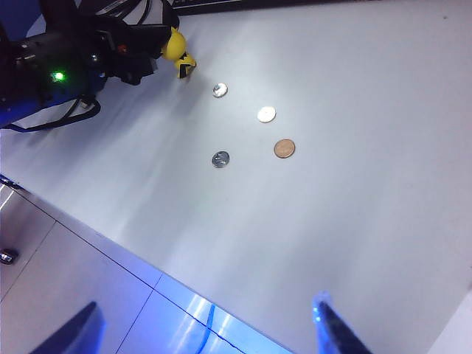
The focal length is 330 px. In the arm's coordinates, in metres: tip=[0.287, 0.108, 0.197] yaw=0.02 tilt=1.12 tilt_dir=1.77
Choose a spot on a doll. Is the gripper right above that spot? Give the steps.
Doll: at (175, 46)
Spot straight below the gripper: (314, 349)
Gap right in the image ~ -0.116 m
Gap up in the image ~ 0.295 m
Image right, in the arm's axes = (cos(yaw), sin(yaw)) = (cos(0.02), sin(0.02)) = (1.000, 0.020)
Image up, in the arm's axes = (-sin(yaw), cos(yaw)) = (-0.020, 1.000)
Move = gap right * image right + gap up * image up = -0.116 * (1.000, 0.020) + 0.295 * (-0.020, 1.000) = (-0.122, 0.293) m
Target = tip + move = (0.287, 0.108) + (-0.122, 0.293) = (0.165, 0.401) m
Length of the move = sqrt((-0.122)**2 + 0.293**2) = 0.317 m
Lined up (within 0.02 m)? 0.317 >= 0.02, so no
